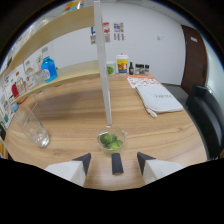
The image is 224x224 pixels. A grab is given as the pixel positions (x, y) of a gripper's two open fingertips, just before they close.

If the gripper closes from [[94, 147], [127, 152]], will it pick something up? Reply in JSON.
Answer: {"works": true}

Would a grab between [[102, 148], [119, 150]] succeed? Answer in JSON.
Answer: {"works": false, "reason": "too_narrow"}

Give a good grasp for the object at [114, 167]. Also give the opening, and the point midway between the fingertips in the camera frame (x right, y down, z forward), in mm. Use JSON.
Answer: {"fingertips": [[93, 149], [128, 153]], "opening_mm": 81, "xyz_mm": [-3, 88, 180]}

